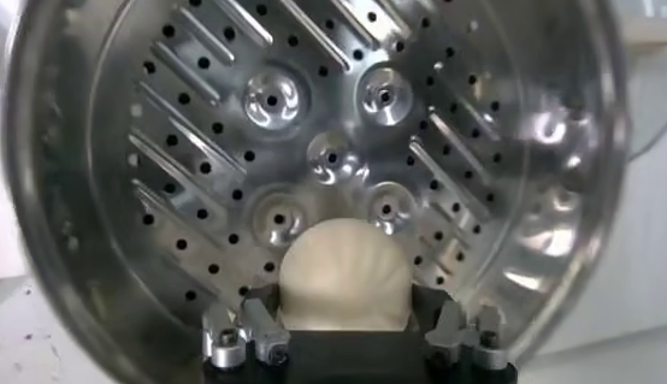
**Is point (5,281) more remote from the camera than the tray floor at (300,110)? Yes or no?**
yes

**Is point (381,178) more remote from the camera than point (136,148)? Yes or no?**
yes

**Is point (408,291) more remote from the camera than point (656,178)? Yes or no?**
no

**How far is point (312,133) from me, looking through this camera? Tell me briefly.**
24.0 cm or so.

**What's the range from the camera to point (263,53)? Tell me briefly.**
Roughly 22.7 cm from the viewpoint.

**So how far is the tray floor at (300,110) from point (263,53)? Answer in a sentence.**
They're about 3.8 cm apart.

